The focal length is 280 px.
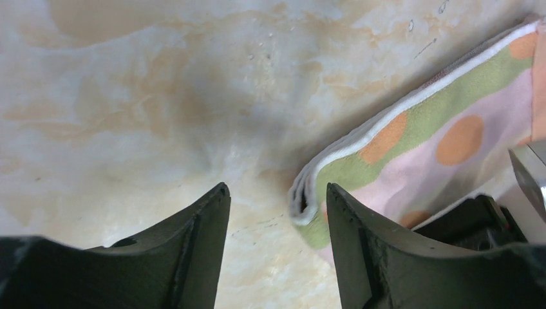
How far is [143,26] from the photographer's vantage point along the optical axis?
115 mm

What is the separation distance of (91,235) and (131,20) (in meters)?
0.12

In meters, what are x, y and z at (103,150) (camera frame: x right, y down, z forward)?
(-0.083, -0.002, 0.133)

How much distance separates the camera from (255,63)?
141 mm

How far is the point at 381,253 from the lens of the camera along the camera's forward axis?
0.07 metres

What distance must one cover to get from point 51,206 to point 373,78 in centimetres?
19.1

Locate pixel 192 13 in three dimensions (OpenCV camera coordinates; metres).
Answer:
(-0.037, -0.061, 0.119)

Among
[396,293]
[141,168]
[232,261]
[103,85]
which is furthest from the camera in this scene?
[232,261]

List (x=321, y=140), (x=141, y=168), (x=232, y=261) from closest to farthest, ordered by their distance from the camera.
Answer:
(x=141, y=168) → (x=321, y=140) → (x=232, y=261)

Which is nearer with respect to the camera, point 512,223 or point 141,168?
point 141,168

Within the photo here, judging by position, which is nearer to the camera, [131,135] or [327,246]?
[131,135]

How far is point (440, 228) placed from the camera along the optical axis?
21.9cm

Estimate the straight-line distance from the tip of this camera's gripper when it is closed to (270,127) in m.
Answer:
0.04

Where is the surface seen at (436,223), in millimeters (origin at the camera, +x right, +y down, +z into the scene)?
(129, 56, 224)

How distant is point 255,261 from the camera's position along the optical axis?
8.55 inches

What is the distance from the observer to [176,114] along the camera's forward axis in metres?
0.14

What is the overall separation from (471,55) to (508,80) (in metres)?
0.05

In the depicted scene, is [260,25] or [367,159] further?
[367,159]

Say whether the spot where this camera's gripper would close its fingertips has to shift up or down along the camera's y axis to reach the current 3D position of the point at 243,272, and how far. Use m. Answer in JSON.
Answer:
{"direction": "down", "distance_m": 0.073}

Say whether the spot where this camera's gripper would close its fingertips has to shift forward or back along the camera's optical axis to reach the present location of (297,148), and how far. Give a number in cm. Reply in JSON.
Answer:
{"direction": "forward", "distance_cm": 2.9}

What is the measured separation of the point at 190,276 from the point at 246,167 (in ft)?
0.30

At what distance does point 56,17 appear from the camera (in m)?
0.10

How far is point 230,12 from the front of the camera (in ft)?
0.41

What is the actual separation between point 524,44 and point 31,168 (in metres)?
0.32

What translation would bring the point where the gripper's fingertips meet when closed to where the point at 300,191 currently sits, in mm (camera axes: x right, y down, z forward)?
(15, 5, 33)

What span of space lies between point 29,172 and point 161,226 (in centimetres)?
8.5

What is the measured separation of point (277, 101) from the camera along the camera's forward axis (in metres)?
0.16
